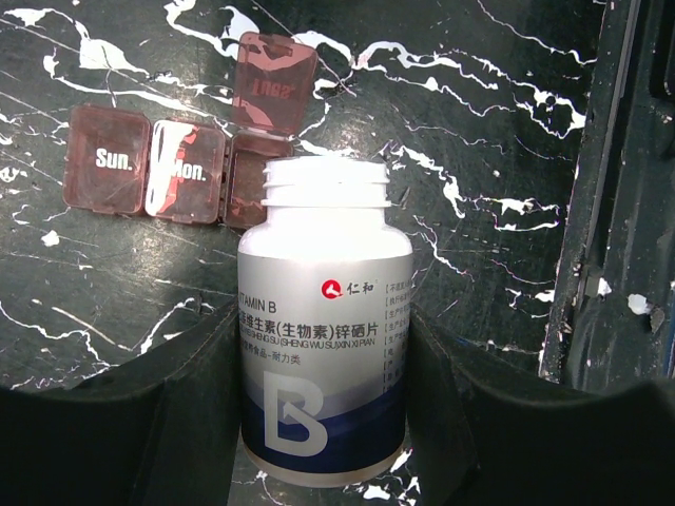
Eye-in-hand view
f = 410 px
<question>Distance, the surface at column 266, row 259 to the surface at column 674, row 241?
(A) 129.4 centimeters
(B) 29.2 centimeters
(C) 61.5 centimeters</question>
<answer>B</answer>
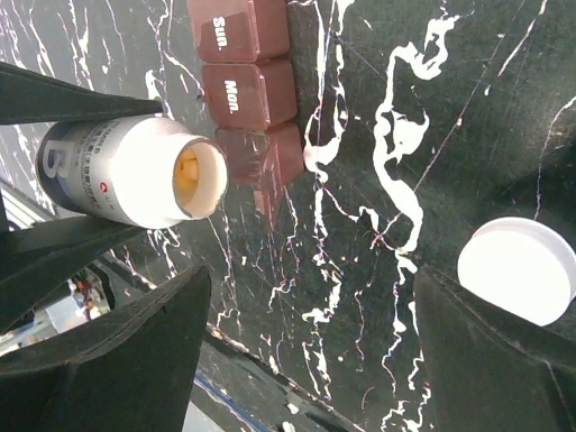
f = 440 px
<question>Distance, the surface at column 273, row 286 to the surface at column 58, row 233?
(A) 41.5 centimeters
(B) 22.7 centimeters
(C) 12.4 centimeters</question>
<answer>C</answer>
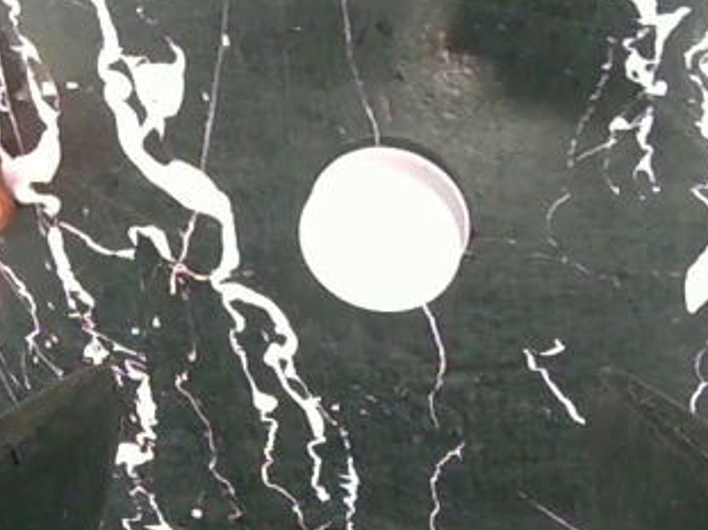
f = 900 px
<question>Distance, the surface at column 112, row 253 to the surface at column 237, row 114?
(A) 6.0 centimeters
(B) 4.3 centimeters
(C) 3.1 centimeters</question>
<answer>A</answer>
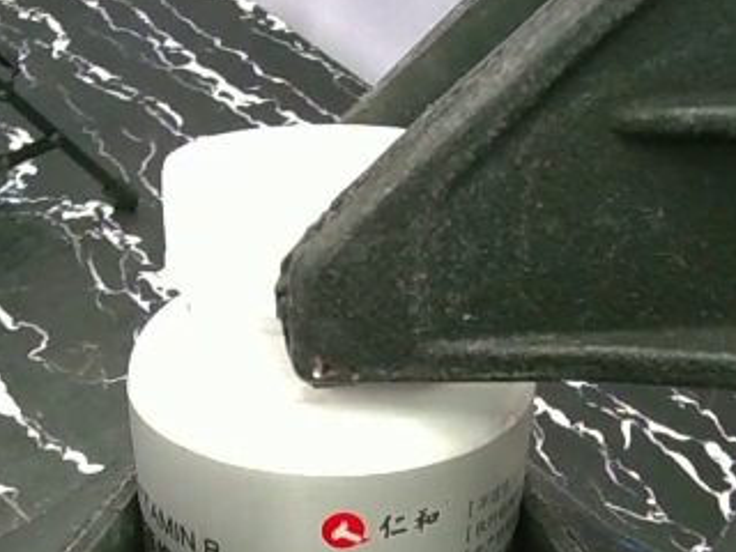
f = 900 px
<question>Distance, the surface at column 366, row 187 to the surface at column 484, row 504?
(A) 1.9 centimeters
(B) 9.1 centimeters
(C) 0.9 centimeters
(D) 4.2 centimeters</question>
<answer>D</answer>
